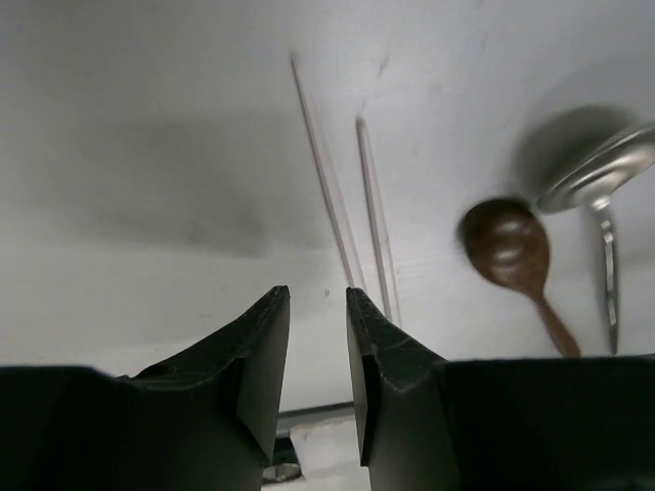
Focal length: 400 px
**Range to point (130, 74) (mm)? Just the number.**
105

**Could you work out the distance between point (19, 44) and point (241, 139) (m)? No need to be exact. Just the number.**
0.06

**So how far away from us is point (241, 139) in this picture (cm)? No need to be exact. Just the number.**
12

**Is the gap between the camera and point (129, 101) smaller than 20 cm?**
yes

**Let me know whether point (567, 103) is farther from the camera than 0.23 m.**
no

